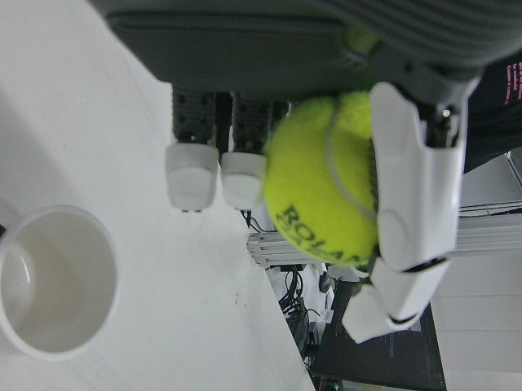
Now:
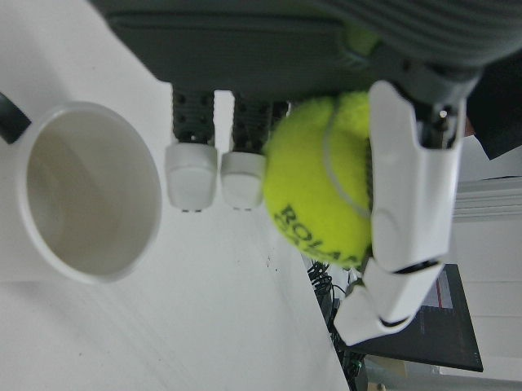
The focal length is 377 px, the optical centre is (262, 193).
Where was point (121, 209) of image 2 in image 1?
[86, 282]
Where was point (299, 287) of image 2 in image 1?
[270, 319]
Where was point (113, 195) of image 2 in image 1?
[79, 269]
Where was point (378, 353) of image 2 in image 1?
[349, 378]
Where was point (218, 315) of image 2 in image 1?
[186, 356]
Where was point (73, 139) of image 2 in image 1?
[43, 226]
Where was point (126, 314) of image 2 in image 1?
[93, 366]
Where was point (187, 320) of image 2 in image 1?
[153, 364]
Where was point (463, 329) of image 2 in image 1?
[430, 352]
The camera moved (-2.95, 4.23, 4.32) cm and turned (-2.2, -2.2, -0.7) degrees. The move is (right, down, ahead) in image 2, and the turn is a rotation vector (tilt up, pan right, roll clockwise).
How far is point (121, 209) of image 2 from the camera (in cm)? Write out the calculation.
Match in image 1: (86, 282)
Lens distortion: small
Corrected for the turn = (86, 282) rotated by (2.2, 2.2, 0.7) degrees = (104, 263)
Shift in y = 263 - 209 = 54 px
Pixels from centre = 263 - 193 = 70 px
Depth = (focal length * move down - pixels from centre * move ahead) / shift = (377 * 4.23 - 70 * 4.32) / 54 = (1594.71 - 302.4) / 54 = 1292.31 / 54 = 23.9 cm
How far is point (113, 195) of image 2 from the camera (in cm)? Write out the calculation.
Match in image 1: (79, 269)
Lens distortion: small
Corrected for the turn = (79, 269) rotated by (2.2, 2.2, 0.7) degrees = (97, 251)
Shift in y = 251 - 195 = 56 px
Pixels from centre = 251 - 193 = 58 px
Depth = (focal length * move down - pixels from centre * move ahead) / shift = (377 * 4.23 - 58 * 4.32) / 56 = (1594.71 - 250.56) / 56 = 1344.15 / 56 = 24.0 cm
